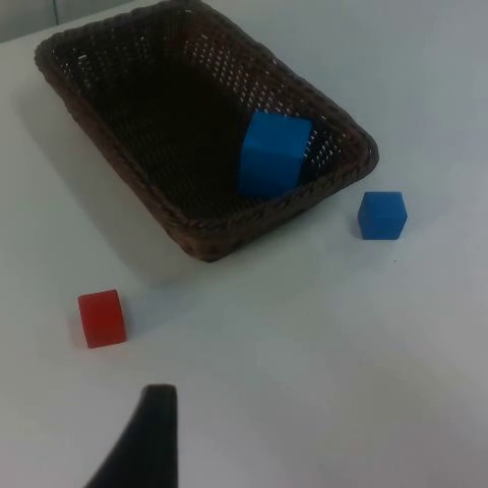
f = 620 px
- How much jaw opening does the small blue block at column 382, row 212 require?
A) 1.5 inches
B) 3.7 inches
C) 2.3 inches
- A) 1.5 inches
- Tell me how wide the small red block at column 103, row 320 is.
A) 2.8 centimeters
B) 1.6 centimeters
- A) 2.8 centimeters
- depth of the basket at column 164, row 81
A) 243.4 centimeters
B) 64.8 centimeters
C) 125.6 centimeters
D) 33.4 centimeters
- B) 64.8 centimeters
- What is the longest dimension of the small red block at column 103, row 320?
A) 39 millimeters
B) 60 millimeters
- A) 39 millimeters
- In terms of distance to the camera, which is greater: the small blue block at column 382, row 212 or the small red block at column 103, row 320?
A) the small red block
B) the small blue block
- B) the small blue block
